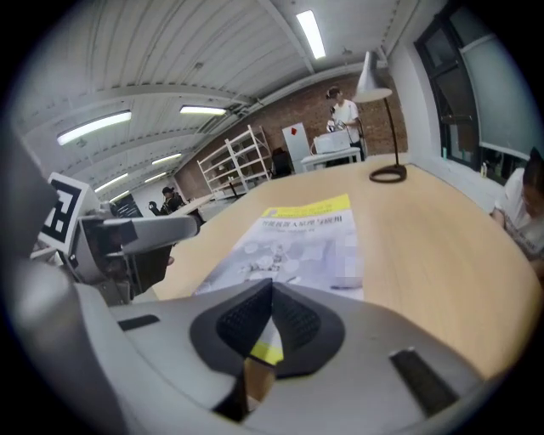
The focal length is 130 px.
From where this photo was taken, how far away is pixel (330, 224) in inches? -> 7.2 inches
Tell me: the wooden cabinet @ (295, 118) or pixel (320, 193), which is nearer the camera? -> not found
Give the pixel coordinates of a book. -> (306, 233)
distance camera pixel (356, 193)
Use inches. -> 14.2 inches
